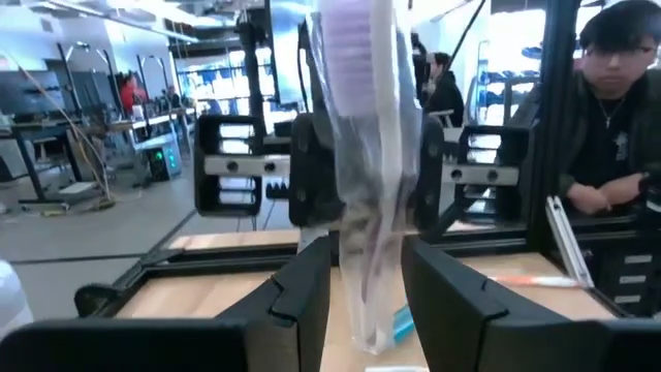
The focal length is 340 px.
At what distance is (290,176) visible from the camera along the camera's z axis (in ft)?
0.524

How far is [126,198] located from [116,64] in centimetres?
195.7

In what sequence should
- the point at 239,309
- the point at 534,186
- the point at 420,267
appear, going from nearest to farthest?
the point at 239,309
the point at 420,267
the point at 534,186

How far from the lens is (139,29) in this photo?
4.542m

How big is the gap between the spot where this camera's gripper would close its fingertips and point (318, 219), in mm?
45

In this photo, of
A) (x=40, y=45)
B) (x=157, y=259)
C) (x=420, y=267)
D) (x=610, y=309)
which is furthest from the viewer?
(x=40, y=45)

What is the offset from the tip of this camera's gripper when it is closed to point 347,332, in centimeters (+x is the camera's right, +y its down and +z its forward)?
(0.9, 17.3, 33.8)

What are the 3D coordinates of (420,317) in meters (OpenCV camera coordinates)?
(0.023, 0.034, 0.087)

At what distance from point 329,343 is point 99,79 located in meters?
4.964

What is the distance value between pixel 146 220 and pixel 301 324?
3.597 m

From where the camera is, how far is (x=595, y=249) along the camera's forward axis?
0.595m

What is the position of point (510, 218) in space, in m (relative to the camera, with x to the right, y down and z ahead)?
(0.099, 0.016, 0.186)

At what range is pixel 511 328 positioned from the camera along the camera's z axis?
52 millimetres

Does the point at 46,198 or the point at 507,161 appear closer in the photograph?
the point at 507,161

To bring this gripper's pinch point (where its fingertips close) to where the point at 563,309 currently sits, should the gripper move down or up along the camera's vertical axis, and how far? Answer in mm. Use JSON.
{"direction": "down", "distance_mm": 146}

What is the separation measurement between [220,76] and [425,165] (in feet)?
16.567

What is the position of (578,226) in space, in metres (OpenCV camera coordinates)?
(0.460, 0.070, 0.621)

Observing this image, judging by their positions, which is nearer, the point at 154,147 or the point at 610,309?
the point at 610,309

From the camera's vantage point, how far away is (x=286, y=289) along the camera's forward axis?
0.069 meters

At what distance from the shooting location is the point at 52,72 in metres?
3.842

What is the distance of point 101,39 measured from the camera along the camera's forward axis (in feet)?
14.384

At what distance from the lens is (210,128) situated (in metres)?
0.177

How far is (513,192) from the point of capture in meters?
0.184

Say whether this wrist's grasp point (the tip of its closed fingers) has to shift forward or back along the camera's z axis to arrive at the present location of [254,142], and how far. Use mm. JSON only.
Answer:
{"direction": "forward", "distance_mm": 74}

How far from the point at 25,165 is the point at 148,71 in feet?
5.966

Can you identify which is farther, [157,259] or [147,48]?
[147,48]

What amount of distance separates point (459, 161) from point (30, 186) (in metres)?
5.271
